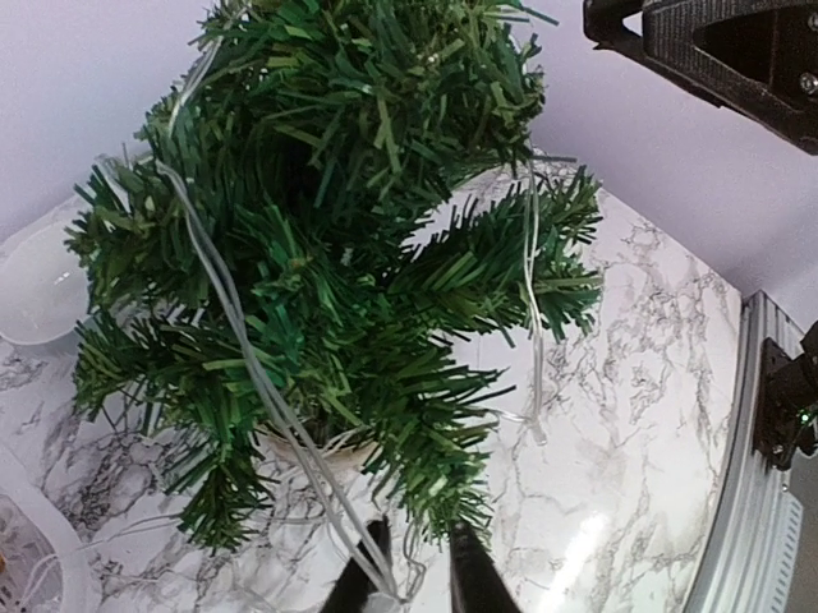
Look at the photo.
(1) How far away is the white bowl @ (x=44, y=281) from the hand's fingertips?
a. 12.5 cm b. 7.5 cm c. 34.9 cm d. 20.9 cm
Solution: c
